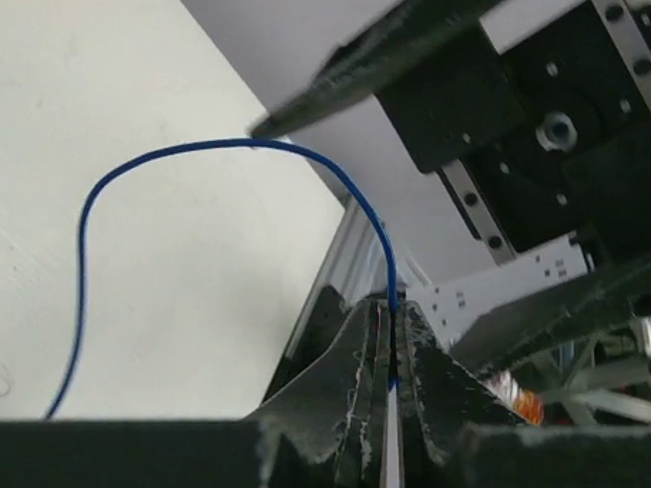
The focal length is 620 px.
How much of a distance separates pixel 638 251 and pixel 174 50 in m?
0.624

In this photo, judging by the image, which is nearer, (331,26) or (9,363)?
(9,363)

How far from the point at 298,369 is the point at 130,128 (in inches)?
11.99

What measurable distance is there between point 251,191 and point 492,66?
0.542m

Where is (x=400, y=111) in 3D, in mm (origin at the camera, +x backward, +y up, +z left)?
(-239, 52, -30)

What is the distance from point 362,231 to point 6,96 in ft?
1.622

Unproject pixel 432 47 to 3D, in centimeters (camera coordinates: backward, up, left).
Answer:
(-18.6, 6.0, -3.3)

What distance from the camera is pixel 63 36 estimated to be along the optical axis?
0.607 meters

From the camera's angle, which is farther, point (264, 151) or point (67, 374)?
point (264, 151)

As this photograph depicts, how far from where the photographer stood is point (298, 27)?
0.797 meters

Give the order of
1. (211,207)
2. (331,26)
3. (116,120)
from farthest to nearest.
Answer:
1. (331,26)
2. (211,207)
3. (116,120)

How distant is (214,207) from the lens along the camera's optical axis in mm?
683

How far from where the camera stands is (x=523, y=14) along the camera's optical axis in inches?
27.42

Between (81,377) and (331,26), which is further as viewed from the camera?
(331,26)

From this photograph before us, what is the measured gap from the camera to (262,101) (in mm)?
875

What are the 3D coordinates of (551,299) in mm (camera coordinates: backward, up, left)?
(-209, -19, -79)

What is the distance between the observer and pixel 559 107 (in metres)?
0.222

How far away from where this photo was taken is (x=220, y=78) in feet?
2.524

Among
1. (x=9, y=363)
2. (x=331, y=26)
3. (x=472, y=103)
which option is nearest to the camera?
(x=472, y=103)

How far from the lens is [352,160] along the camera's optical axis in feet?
2.960

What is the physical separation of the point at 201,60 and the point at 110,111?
17.3 cm

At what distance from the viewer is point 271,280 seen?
0.714m

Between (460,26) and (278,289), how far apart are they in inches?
21.97
